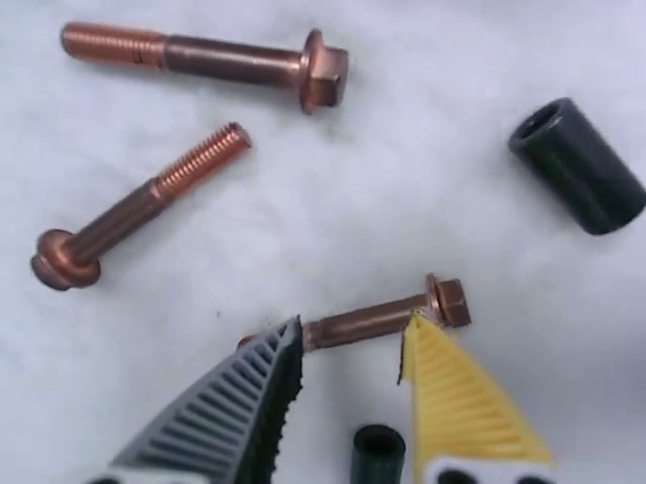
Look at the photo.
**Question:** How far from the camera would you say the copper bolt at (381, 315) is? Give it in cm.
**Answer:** 13.5 cm

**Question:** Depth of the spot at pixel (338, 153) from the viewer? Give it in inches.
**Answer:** 5.1 in

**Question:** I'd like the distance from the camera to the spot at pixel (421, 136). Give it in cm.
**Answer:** 12.7 cm

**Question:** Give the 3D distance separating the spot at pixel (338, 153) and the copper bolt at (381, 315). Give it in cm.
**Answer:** 4.9 cm

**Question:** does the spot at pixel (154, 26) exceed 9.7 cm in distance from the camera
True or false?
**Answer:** true

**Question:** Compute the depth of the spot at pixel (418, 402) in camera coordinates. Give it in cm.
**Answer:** 9.0 cm

